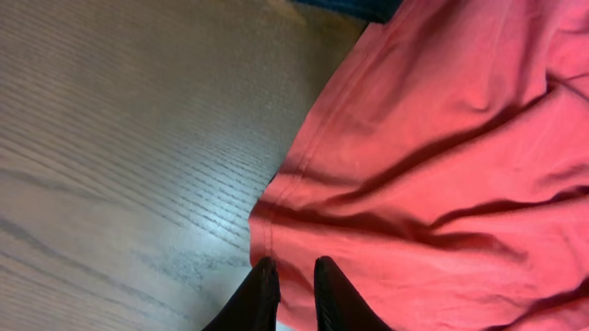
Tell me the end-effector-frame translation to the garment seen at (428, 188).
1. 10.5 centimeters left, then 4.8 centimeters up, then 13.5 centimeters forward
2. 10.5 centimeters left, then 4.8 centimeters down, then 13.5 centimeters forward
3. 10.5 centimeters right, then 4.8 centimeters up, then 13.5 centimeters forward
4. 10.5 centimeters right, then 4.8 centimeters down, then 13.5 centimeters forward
4. 10.5 centimeters right, then 4.8 centimeters down, then 13.5 centimeters forward
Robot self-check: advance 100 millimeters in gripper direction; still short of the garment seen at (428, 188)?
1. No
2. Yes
2. Yes
